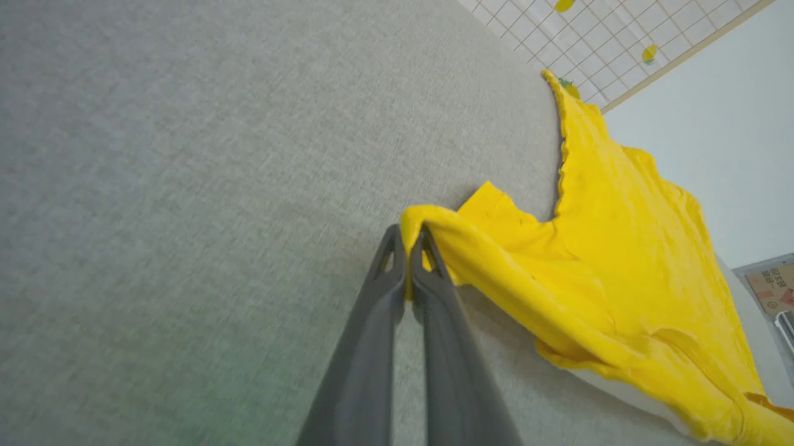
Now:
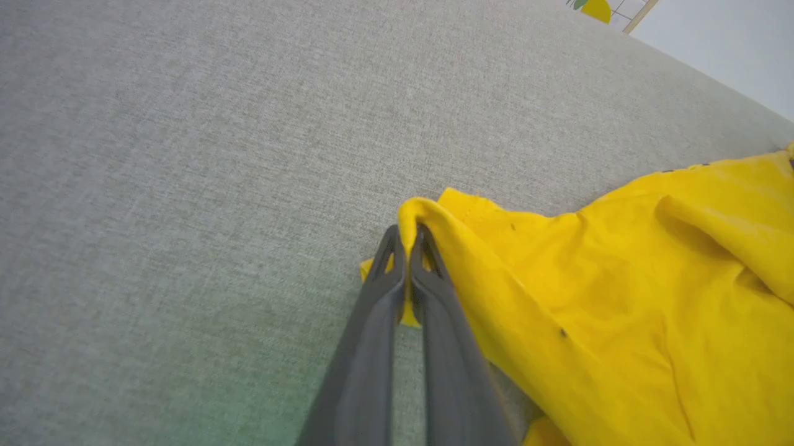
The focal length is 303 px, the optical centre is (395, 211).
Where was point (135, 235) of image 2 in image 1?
[265, 183]
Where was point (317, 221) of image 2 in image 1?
[398, 210]
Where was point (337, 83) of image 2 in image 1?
[415, 109]
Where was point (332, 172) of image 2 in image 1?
[410, 176]
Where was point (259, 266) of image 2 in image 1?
[357, 233]
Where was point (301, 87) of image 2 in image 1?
[391, 103]
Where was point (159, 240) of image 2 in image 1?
[285, 192]
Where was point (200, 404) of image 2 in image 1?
[306, 328]
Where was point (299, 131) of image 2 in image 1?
[388, 137]
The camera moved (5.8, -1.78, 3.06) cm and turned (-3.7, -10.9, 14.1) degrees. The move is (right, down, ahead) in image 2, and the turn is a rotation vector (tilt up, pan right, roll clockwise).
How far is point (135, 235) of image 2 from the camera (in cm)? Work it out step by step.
Match in image 1: (265, 183)
Lens distortion: too large to triangulate
Depth by eye ≈ 10.1 cm
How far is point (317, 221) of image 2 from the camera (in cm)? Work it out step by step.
Match in image 1: (398, 210)
Lens distortion: small
Without the rotation = (398, 210) rotated by (3.7, 10.9, -14.1) degrees = (453, 182)
Parallax in x = 453 - 317 = 136 px
Pixels from centre = 453 - 395 = 58 px
Depth = (focal length × move right - pixels from centre × move ahead) / parallax = (303 × 5.8 - 58 × 3.06) / 136 = (1757.4 - 177.48) / 136 = 1579.92 / 136 = 11.6 cm
